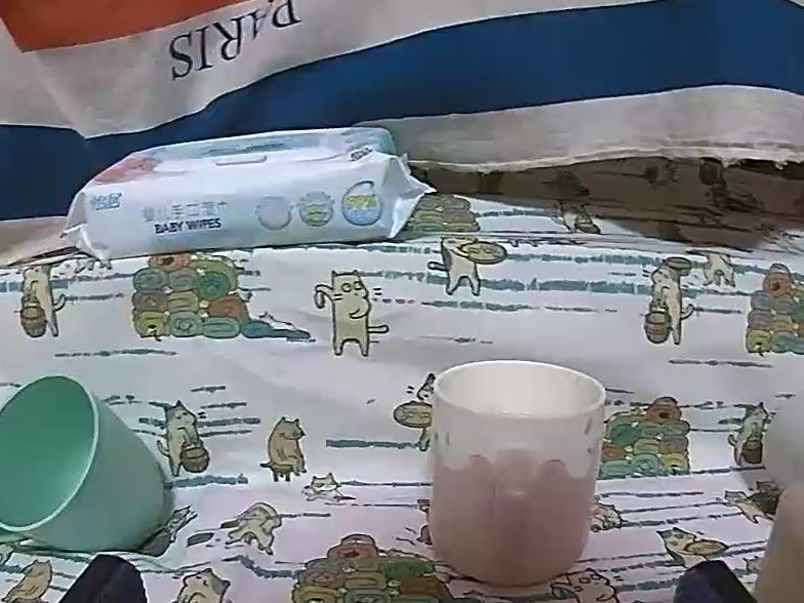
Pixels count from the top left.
To set a block down between the green cup and the pink-and-white mug in the image, which side of the pink-and-white mug should it go on, left or right?

left

Which side of the pink-and-white mug is the green cup not on, left or right?

right

